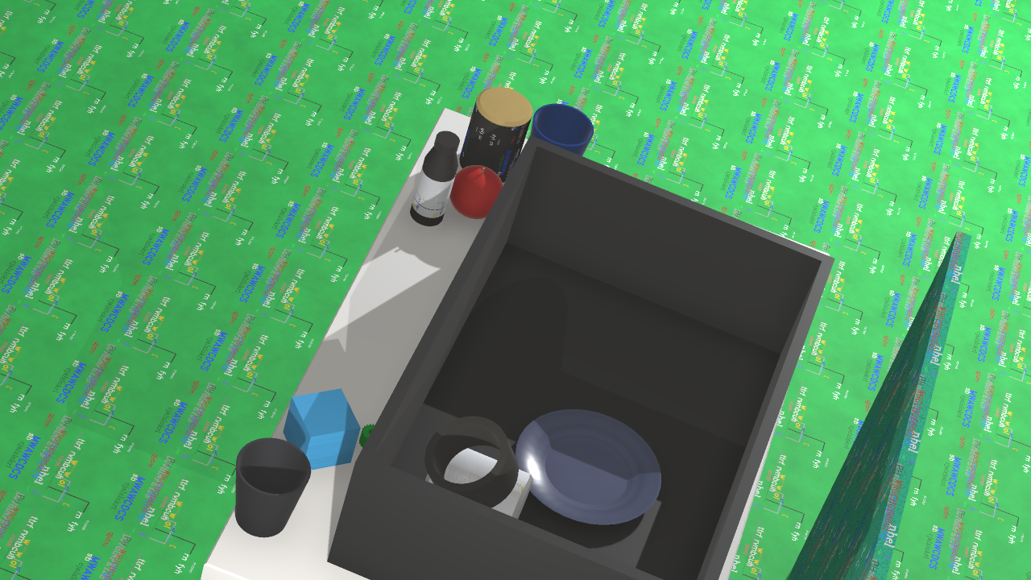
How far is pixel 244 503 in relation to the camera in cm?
277.7

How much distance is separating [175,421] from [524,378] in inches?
31.96

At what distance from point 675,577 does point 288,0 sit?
1828 mm

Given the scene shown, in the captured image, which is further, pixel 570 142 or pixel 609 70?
pixel 609 70

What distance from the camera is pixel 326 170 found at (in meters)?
4.152

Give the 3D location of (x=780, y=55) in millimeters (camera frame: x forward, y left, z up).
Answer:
(4642, -482, 425)

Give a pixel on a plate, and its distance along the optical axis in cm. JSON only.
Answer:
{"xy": [589, 466], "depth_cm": 299.0}

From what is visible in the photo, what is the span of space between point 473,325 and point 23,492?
80.3 cm

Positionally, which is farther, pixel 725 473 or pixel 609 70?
pixel 609 70

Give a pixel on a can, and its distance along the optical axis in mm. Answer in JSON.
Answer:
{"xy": [496, 130], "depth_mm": 3236}

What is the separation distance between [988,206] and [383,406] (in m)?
1.803

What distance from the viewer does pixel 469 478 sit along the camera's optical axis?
9.345 feet

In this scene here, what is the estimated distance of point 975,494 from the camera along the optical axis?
397.4 centimetres

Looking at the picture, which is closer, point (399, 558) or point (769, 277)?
point (399, 558)

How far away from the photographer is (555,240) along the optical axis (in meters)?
3.204

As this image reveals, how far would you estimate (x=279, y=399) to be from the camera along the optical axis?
377.9 centimetres

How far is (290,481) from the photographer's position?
2823mm

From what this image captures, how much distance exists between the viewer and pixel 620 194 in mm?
3123

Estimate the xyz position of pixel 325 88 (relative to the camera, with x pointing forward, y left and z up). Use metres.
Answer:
(4.293, 0.318, 0.339)
